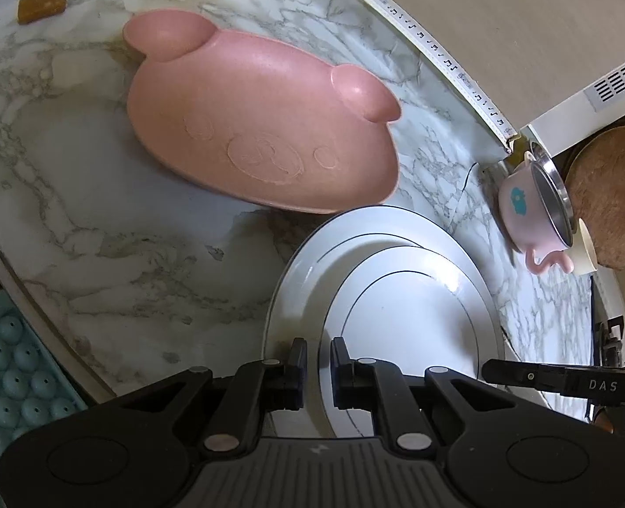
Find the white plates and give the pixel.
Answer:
(410,282)

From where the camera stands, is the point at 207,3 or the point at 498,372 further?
the point at 207,3

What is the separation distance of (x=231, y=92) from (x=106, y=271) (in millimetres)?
153

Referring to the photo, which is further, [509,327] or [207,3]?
[509,327]

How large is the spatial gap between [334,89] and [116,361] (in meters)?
0.259

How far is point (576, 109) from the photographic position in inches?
16.79

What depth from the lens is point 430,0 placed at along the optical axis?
0.292 metres

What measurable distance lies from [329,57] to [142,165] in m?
0.244

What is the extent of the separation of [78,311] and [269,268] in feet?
0.370

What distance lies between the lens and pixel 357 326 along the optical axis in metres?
0.175

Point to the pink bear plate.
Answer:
(256, 128)

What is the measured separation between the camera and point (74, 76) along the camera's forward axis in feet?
0.540

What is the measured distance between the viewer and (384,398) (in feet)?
0.254

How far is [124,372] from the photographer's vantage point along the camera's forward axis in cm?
13.6

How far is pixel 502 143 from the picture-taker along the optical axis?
0.350 m

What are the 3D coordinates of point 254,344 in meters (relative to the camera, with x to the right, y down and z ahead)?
(-0.032, 0.049, 0.174)

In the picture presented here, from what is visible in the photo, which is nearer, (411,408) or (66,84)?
(411,408)

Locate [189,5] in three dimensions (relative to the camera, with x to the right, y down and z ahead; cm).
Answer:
(-12.4, -25.0, 24.3)

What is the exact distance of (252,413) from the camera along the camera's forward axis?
0.225ft
